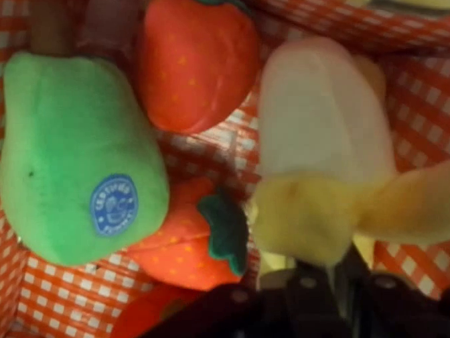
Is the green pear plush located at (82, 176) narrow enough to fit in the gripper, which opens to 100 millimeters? Yes.
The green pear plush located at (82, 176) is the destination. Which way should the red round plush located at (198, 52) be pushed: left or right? left
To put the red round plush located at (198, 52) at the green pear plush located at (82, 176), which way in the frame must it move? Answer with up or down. down
